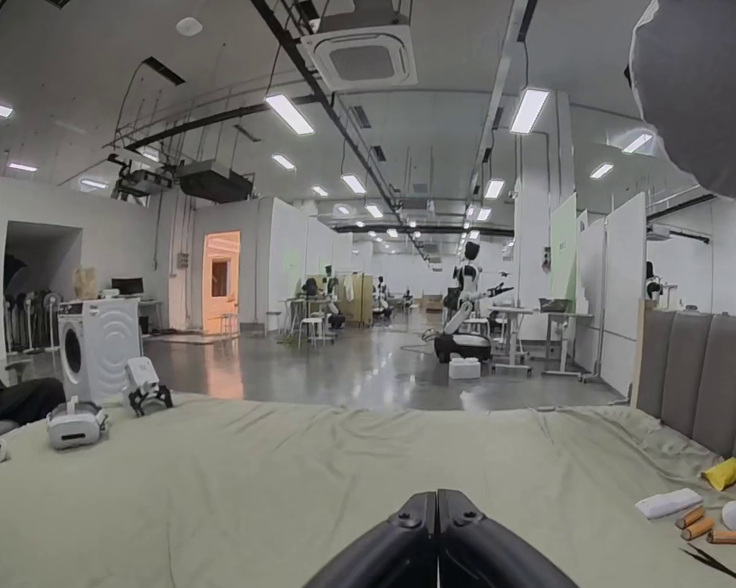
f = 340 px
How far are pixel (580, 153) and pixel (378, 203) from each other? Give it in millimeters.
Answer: 4576
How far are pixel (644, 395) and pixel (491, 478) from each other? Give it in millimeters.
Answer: 680
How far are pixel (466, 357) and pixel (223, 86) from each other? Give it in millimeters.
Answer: 6046
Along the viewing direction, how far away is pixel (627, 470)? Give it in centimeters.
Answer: 49.6
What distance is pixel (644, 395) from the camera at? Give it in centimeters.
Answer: 80.0
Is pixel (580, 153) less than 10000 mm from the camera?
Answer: Yes.
